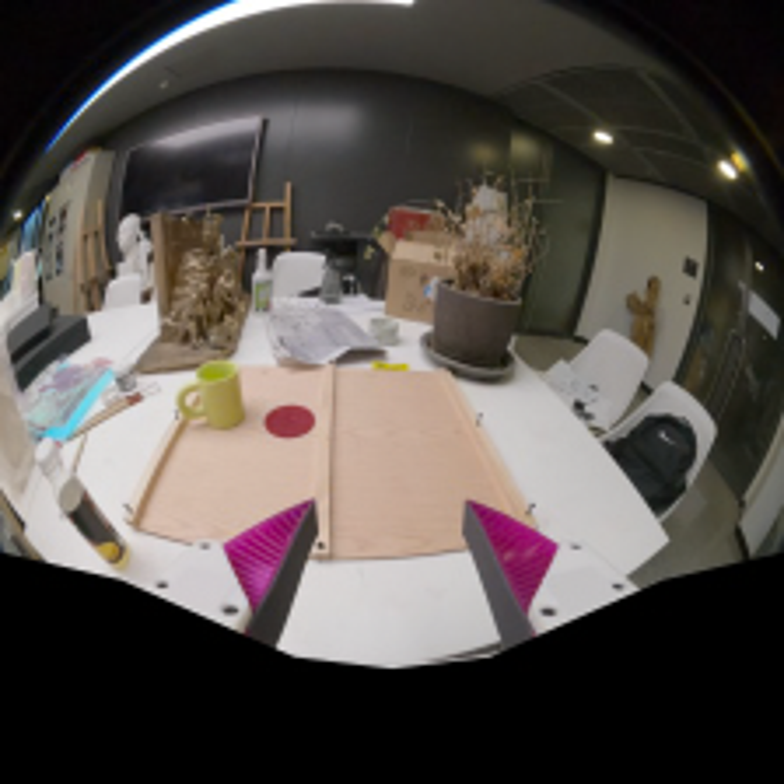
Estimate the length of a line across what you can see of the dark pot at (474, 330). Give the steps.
Real span ≈ 19.1 cm
Edge pixels: (434, 317), (509, 336)
Span in the image = √((509 - 434)² + (336 - 317)²) = 77 px
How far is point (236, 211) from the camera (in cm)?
197.7
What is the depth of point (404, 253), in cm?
96.8
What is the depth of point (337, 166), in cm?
199.7
